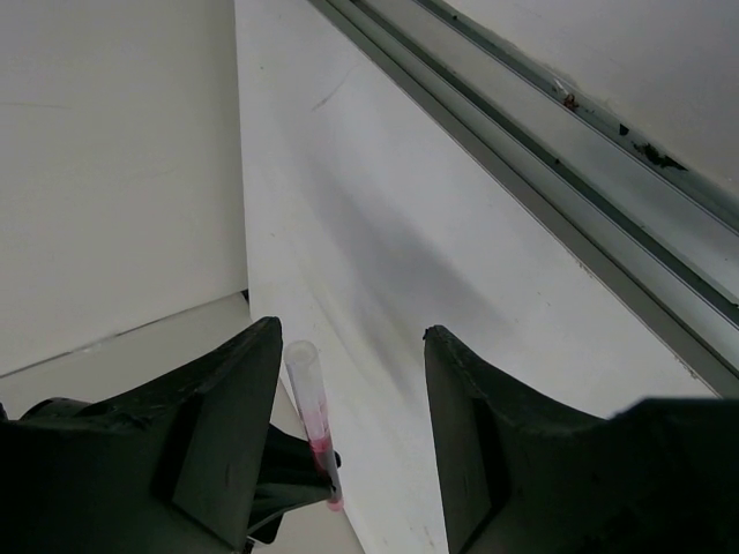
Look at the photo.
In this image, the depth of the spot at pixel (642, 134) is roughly 0.170 m.
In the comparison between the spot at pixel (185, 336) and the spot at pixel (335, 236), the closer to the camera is the spot at pixel (335, 236).
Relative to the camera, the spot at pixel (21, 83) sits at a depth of 0.518 m.
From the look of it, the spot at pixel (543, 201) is 0.229 m from the camera.
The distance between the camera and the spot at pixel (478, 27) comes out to 0.228 m.
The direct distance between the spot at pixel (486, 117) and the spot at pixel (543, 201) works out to 0.058 m.
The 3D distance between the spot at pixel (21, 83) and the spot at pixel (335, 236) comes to 0.414 m.
